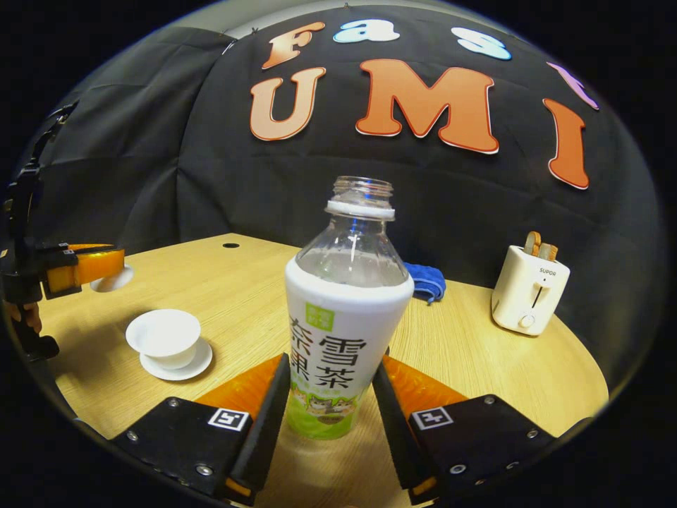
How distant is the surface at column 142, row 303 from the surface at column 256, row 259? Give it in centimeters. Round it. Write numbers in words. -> Twenty-nine centimetres
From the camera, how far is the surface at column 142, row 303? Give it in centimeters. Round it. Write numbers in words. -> Twenty-four centimetres
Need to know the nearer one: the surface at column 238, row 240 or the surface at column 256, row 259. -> The surface at column 256, row 259
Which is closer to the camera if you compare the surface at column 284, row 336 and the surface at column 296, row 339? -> The surface at column 296, row 339
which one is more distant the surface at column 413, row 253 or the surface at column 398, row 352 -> The surface at column 413, row 253
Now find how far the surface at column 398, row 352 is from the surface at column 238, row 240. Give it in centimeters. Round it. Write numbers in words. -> Fifty-seven centimetres
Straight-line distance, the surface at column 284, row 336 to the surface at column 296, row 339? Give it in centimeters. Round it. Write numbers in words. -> Nineteen centimetres
